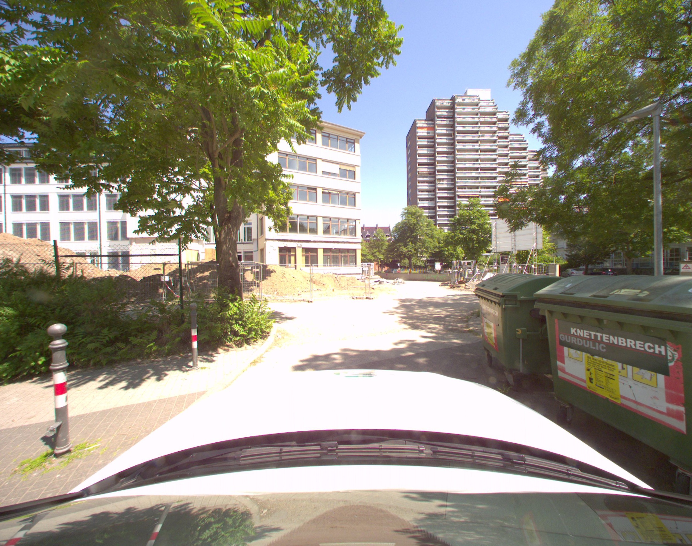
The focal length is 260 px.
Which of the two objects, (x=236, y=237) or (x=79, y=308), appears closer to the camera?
(x=79, y=308)

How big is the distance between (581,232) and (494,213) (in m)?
5.13

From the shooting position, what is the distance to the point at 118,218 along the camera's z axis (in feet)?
120

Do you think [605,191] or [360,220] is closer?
[605,191]

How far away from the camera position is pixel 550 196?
9.60 m

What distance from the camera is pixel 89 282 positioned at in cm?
508

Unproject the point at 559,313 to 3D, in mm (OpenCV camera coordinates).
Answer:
(1993, 400, 2472)

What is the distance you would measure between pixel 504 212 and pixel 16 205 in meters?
60.8

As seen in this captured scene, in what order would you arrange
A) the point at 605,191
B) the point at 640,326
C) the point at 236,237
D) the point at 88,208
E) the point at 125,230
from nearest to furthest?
1. the point at 640,326
2. the point at 236,237
3. the point at 605,191
4. the point at 125,230
5. the point at 88,208

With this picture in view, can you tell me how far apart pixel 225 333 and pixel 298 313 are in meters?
4.58

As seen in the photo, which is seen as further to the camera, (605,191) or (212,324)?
(605,191)

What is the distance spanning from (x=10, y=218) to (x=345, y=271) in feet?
157

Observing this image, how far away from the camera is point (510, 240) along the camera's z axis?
26977 millimetres

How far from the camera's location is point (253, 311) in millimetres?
5643

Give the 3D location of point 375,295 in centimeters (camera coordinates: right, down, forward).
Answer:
(164, 159, 1717)

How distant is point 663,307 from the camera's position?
1687 mm

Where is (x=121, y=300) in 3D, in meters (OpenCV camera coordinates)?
(-4.27, 0.54, 4.83)

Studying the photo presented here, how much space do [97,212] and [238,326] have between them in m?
46.4

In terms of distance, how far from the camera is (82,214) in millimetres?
36525

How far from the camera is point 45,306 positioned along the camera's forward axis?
414cm

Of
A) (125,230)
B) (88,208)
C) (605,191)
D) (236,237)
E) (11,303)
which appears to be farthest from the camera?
(88,208)

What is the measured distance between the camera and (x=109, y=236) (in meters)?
37.0

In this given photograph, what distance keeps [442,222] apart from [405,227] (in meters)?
37.3
